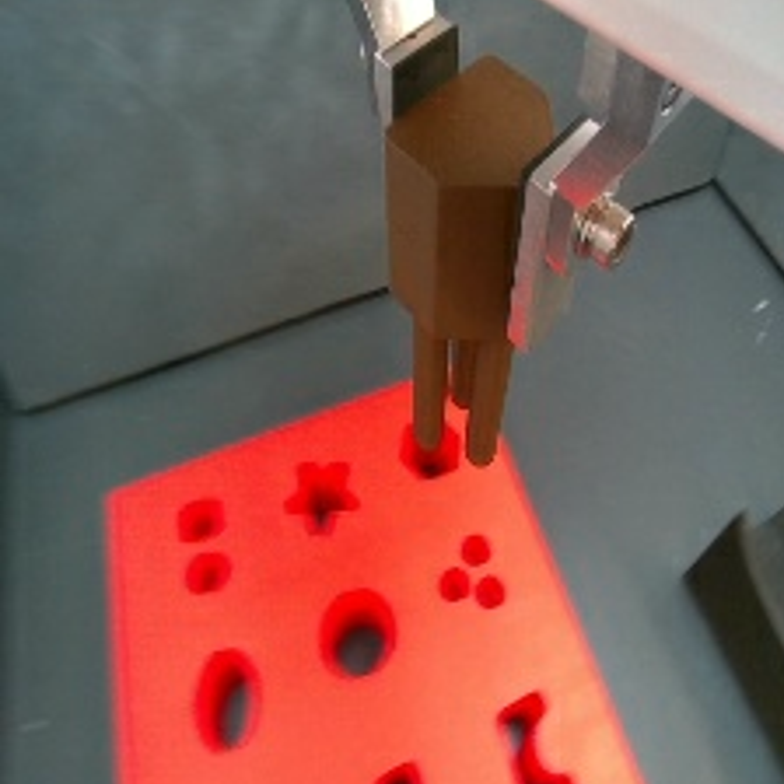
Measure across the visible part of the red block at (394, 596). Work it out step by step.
Actual span ~ 24.7 cm
Edges: (113, 596), (565, 596)
Span in pixels = 565 - 113 = 452 px
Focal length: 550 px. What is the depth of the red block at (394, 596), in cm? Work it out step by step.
Distance from the camera = focal length * actual span / span in pixels = 550 * 24.7 / 452 = 30.1 cm
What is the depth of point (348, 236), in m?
0.445
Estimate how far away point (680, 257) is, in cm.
52.0
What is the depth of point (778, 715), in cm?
31.4
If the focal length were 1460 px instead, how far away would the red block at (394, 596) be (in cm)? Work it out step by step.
Distance from the camera = focal length * actual span / span in pixels = 1460 * 24.7 / 452 = 79.8 cm
